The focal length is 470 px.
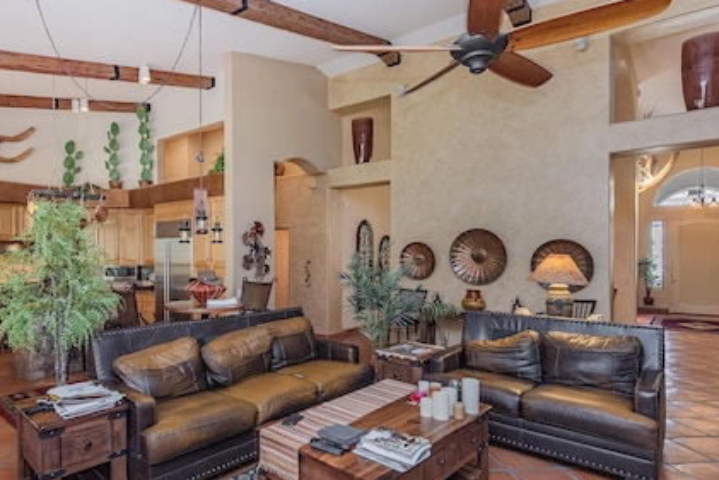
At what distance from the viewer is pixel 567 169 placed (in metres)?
5.55

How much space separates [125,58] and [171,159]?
2453 millimetres

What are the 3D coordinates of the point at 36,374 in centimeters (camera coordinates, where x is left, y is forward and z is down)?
(379, 497, 159)

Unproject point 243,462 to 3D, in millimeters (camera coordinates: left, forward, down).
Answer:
(790, 3018, 1500)

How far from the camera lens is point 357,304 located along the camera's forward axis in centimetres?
540

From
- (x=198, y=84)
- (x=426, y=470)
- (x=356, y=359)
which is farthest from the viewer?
(x=198, y=84)

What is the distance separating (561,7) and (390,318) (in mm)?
3948

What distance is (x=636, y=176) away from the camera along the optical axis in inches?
312

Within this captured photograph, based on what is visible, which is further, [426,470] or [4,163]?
[4,163]

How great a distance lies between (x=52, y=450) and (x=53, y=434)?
0.08 meters

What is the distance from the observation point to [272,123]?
656cm

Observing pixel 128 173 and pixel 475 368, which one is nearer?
pixel 475 368

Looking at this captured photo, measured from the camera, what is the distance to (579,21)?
9.95 feet

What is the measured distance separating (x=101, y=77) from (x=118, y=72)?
0.23 m

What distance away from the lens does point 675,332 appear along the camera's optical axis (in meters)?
9.06

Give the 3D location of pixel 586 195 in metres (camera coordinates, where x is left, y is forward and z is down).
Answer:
(-2.41, 5.45, -0.47)

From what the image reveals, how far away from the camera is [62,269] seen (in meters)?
2.62

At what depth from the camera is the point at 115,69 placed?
5956 mm

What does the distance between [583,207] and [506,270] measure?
3.52 feet

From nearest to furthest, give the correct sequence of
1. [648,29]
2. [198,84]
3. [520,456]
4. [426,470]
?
[426,470]
[520,456]
[648,29]
[198,84]

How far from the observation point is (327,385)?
361 cm

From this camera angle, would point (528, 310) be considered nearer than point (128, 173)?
Yes

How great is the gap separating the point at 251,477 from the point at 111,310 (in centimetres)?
144
